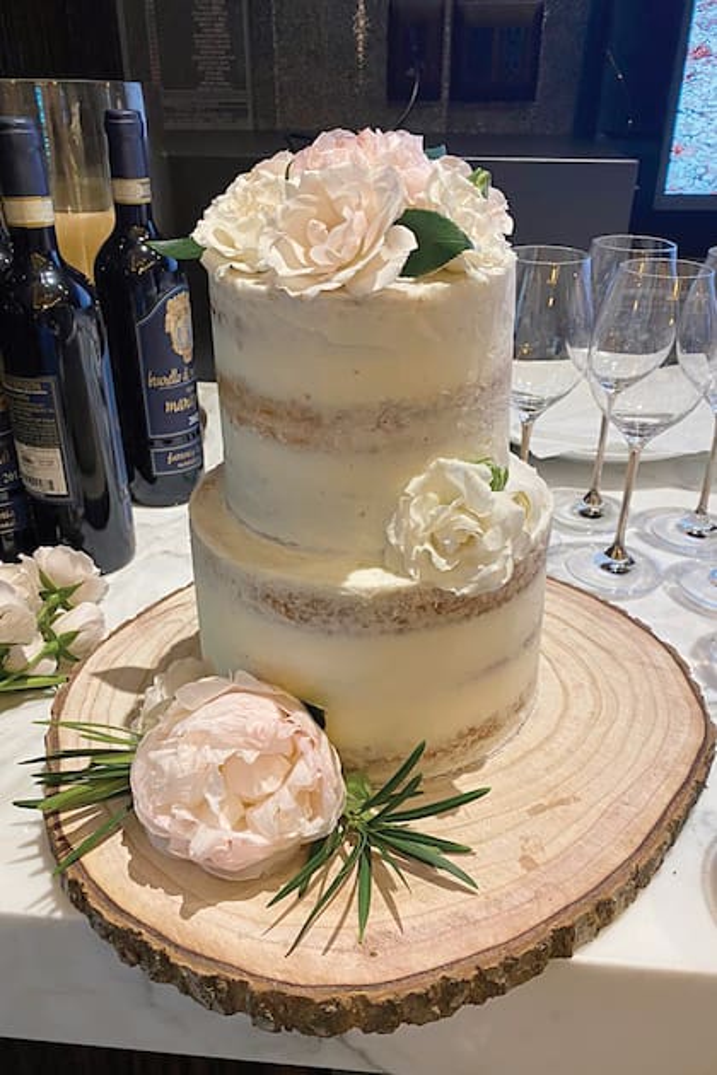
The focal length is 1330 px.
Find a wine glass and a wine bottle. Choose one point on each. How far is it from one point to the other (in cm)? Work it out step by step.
Wine glass: at (637, 395), depth ~ 91.9 cm
Wine bottle: at (149, 331), depth ~ 97.4 cm
Offset in the image plane ~ 34.9 cm
Depth offset = 97.4 - 91.9 = 5.5 cm
Total distance = sqrt(offset in the image plane**2 + depth offset**2) = sqrt(34.9**2 + 5.5**2) = 35.3 cm
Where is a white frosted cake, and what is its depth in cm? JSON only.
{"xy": [371, 454], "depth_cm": 63.2}
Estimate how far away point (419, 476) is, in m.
0.64
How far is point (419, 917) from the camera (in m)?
0.61
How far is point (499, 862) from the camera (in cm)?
63.3
